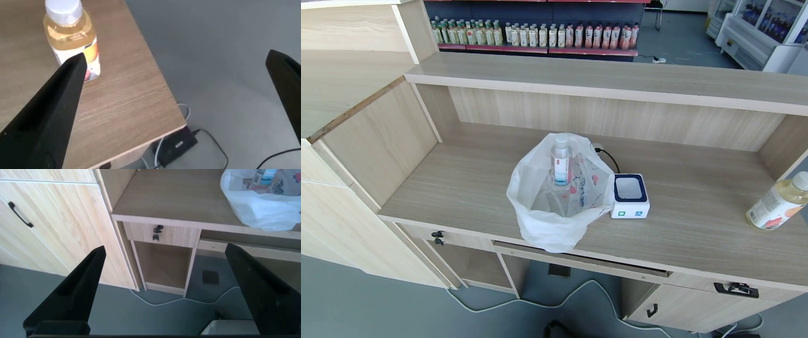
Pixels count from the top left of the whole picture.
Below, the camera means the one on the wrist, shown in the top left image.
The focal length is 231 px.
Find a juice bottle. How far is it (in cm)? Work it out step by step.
Pixel: (70, 34)
Edges: (49, 43), (93, 27)
Size in the image = sqrt((93 - 49)^2 + (43 - 27)^2) = 47 px
Physical size ≈ 5.9 cm
Distance from the camera = focal length * physical size / size in the image = 231 * 5.9 / 47 = 29.0 cm
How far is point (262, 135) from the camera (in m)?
1.264
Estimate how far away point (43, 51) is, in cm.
43.9
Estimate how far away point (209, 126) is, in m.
1.246
